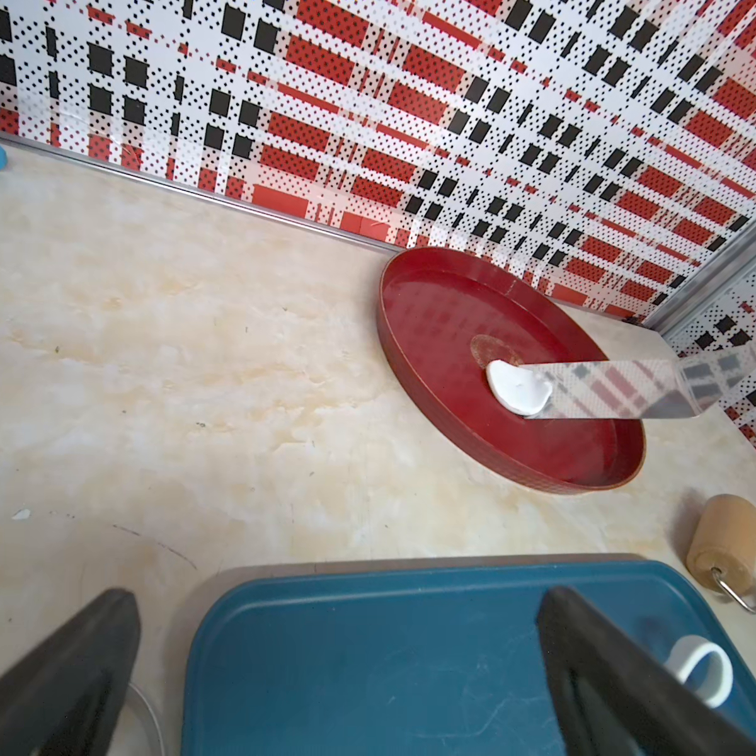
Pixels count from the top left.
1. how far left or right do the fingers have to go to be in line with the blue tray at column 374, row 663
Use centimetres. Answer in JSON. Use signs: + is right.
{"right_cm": 2.1}
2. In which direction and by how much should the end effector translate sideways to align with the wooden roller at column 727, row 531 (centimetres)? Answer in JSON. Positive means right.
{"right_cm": 33.0}
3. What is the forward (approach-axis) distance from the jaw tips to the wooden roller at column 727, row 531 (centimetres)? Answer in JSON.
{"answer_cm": 19.7}
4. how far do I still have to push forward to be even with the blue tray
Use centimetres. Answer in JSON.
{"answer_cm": 6.7}
